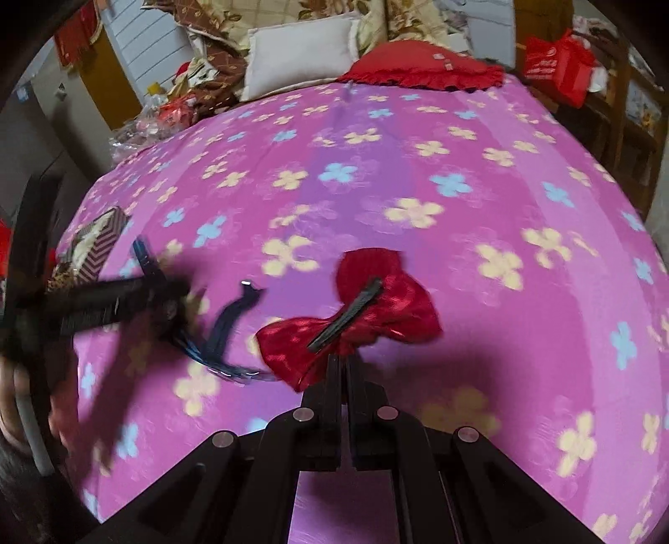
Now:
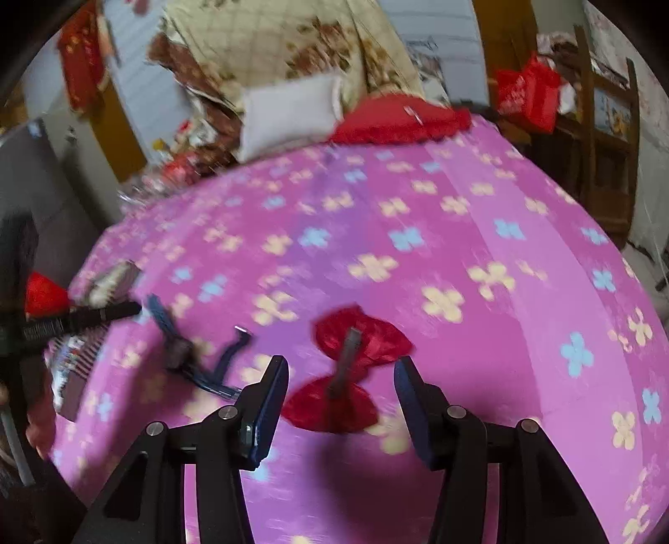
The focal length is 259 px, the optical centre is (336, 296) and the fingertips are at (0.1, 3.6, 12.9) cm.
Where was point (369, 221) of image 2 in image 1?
[403, 160]
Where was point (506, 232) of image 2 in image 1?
[555, 197]
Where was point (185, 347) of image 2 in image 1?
[174, 307]
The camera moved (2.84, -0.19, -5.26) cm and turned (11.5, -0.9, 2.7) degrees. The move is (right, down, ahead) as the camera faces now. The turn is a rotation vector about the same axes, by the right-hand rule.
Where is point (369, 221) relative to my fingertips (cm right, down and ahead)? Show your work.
Match in image 1: (403, 160)
Lens distortion: too large to triangulate
Depth by eye: about 31.3 cm
Right of the camera: about 4.1 cm
Down from the camera: about -9.4 cm
From the fingertips = (right, down, depth) - fingertips = (4.1, -9.4, 31.3) - (0.1, 3.6, 12.9) = (4.0, -13.0, 18.4) cm
If I closed now, would that point be between the fingertips? no
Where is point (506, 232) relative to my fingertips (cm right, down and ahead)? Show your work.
Match in image 1: (555, 197)
Lens distortion: too large to triangulate
Depth by eye: about 24.6 cm
Right of the camera: about 19.7 cm
Down from the camera: about -7.4 cm
From the fingertips = (right, down, depth) - fingertips = (19.7, -7.4, 24.6) - (0.1, 3.6, 12.9) = (19.6, -11.0, 11.7) cm
If I closed now, would that point be between the fingertips? no
